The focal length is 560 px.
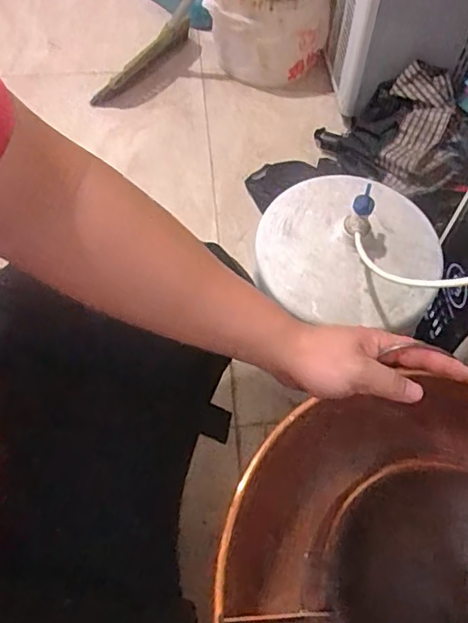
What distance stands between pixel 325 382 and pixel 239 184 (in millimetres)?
698

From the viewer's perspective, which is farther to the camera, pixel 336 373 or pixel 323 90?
pixel 323 90

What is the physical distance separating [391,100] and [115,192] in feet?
2.663

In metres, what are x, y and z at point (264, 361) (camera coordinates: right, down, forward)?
(0.026, 0.041, 0.470)

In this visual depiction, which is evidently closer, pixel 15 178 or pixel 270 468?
pixel 15 178

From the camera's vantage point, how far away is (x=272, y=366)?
0.468 meters

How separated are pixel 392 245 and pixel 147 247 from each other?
34.0 cm

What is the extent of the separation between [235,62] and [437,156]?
0.499 metres

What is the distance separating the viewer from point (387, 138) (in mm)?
993

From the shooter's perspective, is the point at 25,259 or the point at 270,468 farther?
the point at 270,468

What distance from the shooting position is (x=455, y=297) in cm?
69.2

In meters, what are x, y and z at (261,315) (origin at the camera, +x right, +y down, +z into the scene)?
(0.023, 0.003, 0.454)

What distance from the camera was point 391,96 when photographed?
1030 millimetres

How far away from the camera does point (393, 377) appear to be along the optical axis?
470mm

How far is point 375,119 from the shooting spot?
1.076m

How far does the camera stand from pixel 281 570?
1.577 feet

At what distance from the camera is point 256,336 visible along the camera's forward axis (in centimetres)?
45.5

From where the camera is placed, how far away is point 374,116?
1.075m

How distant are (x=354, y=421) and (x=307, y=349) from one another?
0.307 feet

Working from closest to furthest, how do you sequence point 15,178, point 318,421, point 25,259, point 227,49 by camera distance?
point 15,178, point 25,259, point 318,421, point 227,49

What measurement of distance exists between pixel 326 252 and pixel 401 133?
47.8 centimetres

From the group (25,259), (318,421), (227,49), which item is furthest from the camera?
(227,49)

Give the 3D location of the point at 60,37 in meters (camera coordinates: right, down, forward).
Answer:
(-0.423, -0.665, 1.312)
